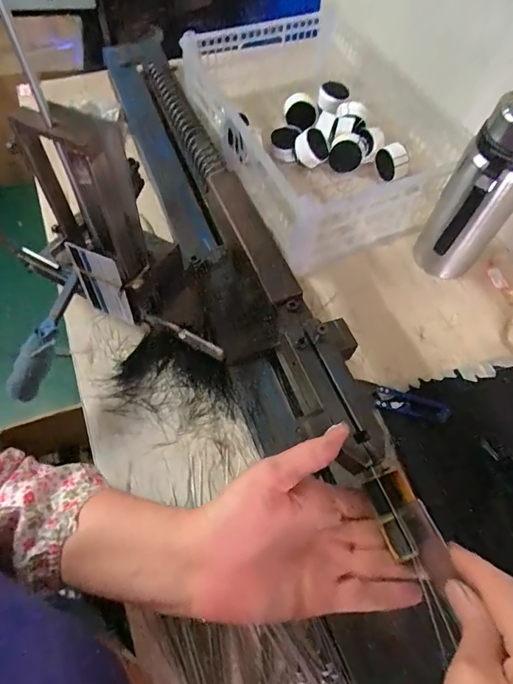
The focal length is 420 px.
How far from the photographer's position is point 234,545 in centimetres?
23.9

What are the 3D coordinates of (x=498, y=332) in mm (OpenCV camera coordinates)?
(300, -11, 520)

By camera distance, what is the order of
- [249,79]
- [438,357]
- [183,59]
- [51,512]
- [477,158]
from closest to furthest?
1. [51,512]
2. [477,158]
3. [438,357]
4. [183,59]
5. [249,79]

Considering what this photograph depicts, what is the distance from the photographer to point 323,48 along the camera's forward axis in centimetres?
68.9

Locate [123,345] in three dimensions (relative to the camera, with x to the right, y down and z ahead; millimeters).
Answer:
(-158, 4, 498)

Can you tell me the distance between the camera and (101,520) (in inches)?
10.57

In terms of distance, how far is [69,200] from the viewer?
1.146ft

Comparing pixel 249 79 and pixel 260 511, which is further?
pixel 249 79

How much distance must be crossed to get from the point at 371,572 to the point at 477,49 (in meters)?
0.658

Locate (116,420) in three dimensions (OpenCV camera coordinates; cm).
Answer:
(-15.2, 8.5, 45.7)

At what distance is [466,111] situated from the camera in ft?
2.034

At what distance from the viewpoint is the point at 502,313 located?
0.538m

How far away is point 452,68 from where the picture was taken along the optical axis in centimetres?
58.6

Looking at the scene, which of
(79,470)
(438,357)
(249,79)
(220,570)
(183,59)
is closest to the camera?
(220,570)

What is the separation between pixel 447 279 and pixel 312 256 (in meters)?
0.187

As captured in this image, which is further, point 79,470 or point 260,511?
point 79,470

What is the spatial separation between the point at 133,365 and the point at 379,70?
59.0 cm

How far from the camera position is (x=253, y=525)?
0.792 feet

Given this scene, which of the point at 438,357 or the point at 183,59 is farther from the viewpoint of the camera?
the point at 183,59

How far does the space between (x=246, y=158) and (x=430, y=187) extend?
0.262m

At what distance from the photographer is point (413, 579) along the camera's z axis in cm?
26.3

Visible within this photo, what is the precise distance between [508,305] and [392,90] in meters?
0.376

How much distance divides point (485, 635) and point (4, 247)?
1.327 m
